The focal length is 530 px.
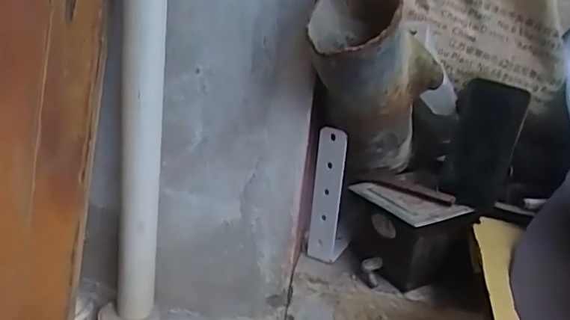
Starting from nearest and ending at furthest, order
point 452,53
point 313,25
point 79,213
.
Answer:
point 313,25
point 79,213
point 452,53

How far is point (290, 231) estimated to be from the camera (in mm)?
708

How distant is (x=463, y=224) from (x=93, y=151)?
47.2cm

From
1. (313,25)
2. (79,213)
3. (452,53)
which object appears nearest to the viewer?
(313,25)

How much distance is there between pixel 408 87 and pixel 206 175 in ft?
0.91

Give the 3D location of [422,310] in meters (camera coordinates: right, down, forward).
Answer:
(0.181, 0.199, 0.701)

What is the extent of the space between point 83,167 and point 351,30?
0.34 meters

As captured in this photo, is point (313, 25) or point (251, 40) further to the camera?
point (251, 40)

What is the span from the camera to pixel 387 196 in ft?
2.37

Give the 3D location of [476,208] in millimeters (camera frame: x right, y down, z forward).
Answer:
(253, 64, 700)

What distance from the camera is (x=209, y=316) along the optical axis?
2.548 feet

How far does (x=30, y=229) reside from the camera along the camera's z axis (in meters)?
0.64

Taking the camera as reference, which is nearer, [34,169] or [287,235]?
[34,169]

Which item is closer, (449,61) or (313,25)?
(313,25)

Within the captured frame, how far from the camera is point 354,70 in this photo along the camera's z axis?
1.695 ft

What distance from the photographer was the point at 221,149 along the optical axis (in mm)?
672

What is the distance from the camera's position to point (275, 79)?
618mm

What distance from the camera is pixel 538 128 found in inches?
29.02

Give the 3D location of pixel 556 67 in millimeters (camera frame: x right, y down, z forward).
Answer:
(360, -122, 704)

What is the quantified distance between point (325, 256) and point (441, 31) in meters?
0.34

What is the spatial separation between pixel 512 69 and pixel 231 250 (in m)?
0.45

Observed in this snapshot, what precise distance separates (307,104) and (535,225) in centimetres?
32.6

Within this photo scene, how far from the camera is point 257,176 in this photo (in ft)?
2.24
